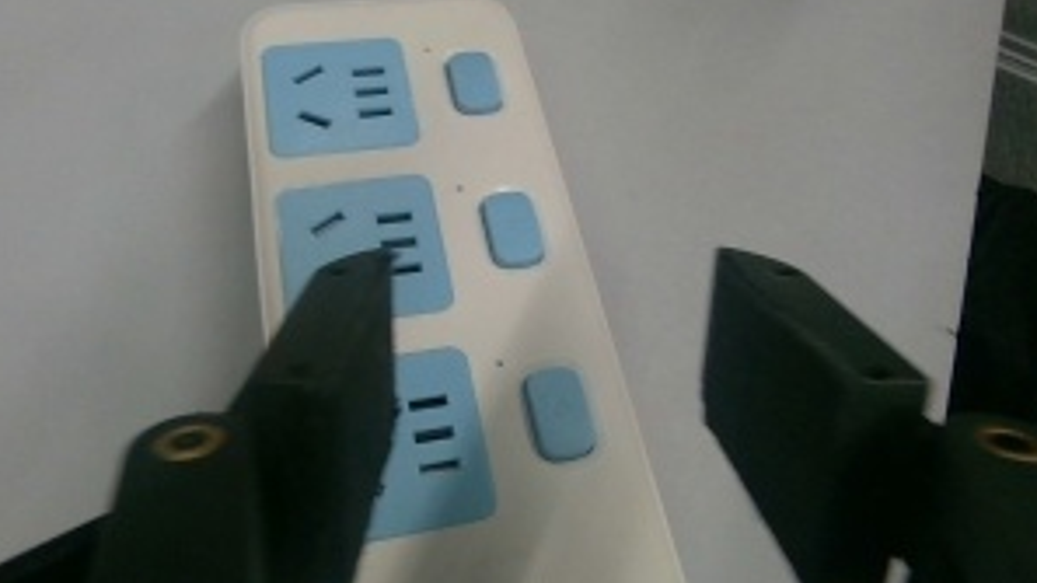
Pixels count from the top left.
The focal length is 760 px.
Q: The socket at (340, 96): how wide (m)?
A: 0.033 m.
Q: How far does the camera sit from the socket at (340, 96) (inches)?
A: 7.1 in.
